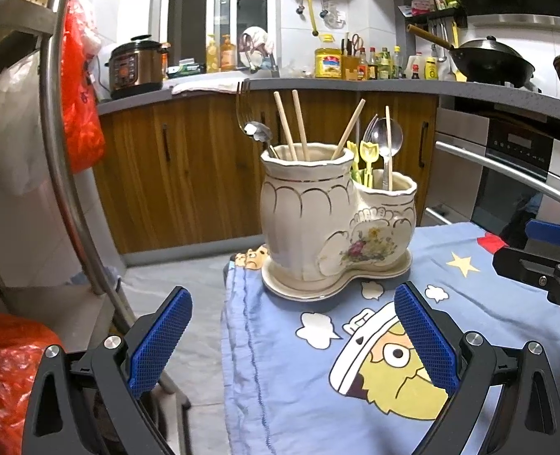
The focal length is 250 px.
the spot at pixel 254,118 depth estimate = 95.1 cm.
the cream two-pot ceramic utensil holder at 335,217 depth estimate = 20.8 cm.
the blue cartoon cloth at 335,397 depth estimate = 16.4 cm.
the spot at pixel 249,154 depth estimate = 101.5 cm.
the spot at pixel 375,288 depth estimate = 27.3 cm.
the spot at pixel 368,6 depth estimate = 100.6 cm.
